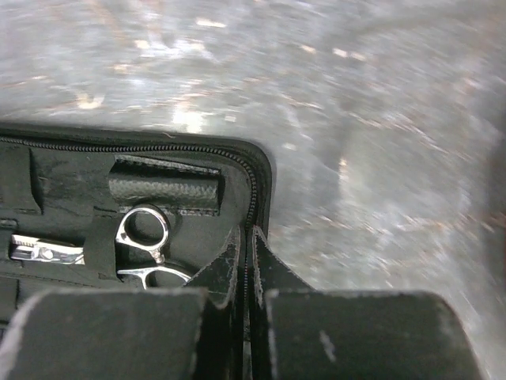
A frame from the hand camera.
The scissors @ 30,248 is positioned to the gripper's left.
In camera coordinates, the scissors @ 30,248 has a depth of 17.4 cm.
